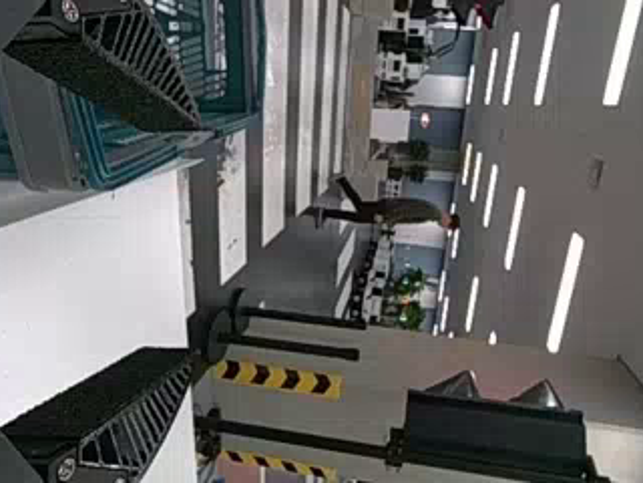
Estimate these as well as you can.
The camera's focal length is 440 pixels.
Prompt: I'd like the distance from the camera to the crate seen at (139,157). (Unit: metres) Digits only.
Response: 0.31

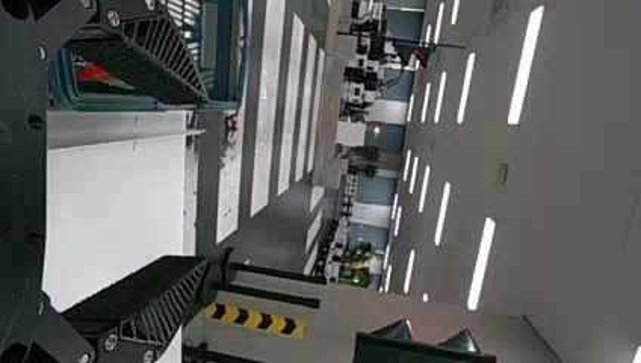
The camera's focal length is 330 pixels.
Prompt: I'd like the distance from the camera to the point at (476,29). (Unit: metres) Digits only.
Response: 5.86

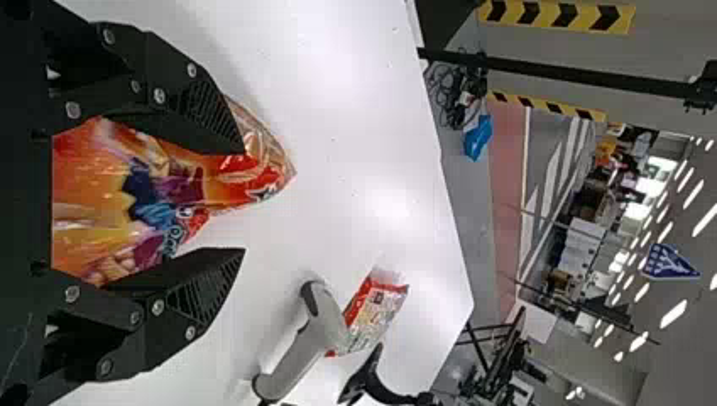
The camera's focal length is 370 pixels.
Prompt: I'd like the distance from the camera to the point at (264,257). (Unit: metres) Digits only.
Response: 0.44

